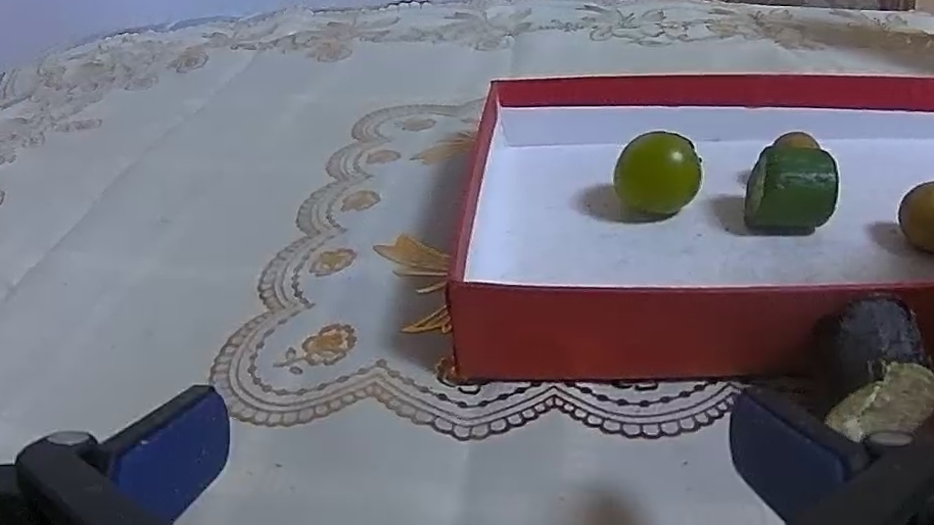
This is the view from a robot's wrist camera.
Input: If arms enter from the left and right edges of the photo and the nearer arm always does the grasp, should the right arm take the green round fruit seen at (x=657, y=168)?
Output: yes
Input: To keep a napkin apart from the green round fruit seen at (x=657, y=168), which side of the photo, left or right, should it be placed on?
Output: left
